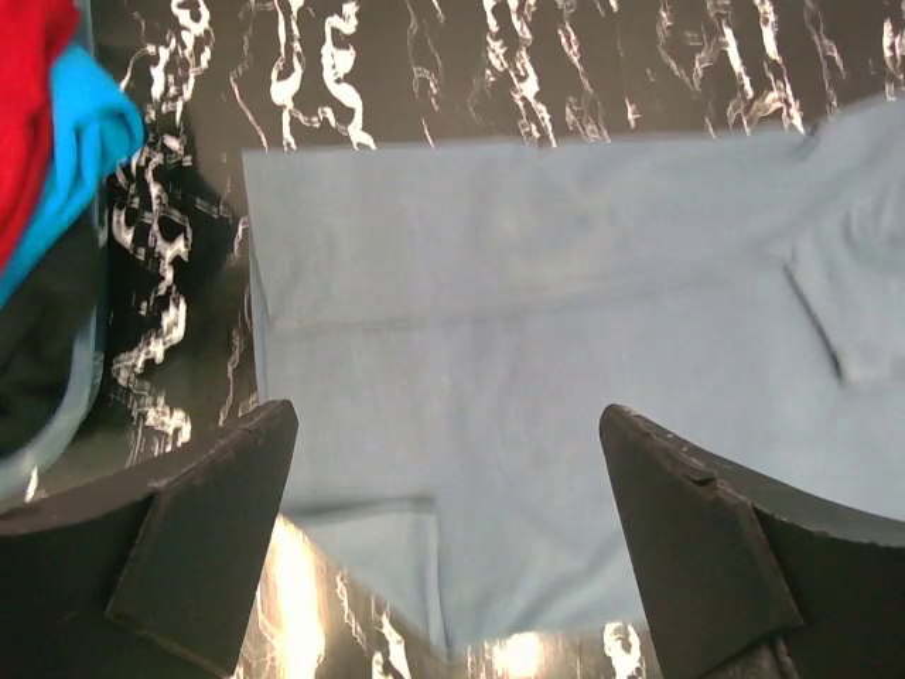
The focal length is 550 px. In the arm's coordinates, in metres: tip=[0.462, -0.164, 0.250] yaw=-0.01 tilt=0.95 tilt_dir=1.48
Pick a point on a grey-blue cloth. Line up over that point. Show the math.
Grey-blue cloth: at (457, 300)
Going straight down, the gripper lands at: (410, 400)
Error right in the image ≈ 0.032 m
Error up in the image ≈ 0.072 m
Image right, in the arm's axes = (cos(yaw), sin(yaw)) = (cos(-0.01), sin(-0.01)) = (1.000, -0.010)
Image up, in the arm's axes = (-sin(yaw), cos(yaw)) = (0.010, 1.000)
Move = error right × image right + error up × image up = 0.032 × (1.000, -0.010) + 0.072 × (0.010, 1.000) = (0.033, 0.072) m
Goal = tip + move = (0.462, -0.164) + (0.033, 0.072) = (0.495, -0.092) m
Length of the move = √(0.033² + 0.072²) = 0.079 m
Lined up to begin with (within 0.02 m)? 0.079 ≥ 0.02, so no
